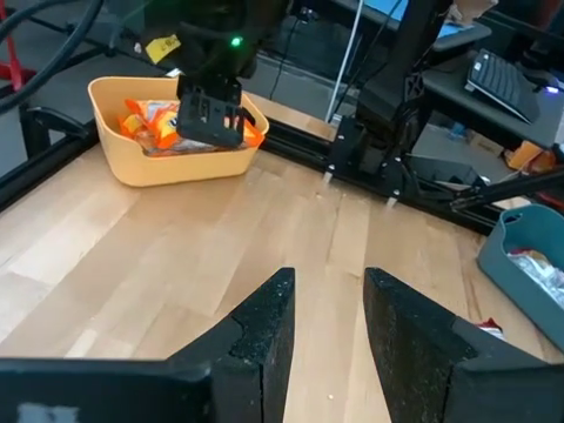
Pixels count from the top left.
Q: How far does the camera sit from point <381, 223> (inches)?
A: 21.6 in
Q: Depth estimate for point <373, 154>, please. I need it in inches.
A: 22.8 in
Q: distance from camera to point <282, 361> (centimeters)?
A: 7.8 cm
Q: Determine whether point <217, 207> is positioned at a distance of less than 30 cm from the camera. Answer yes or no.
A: no
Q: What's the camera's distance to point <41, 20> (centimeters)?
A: 252.3 cm
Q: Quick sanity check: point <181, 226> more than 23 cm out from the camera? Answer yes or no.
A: yes
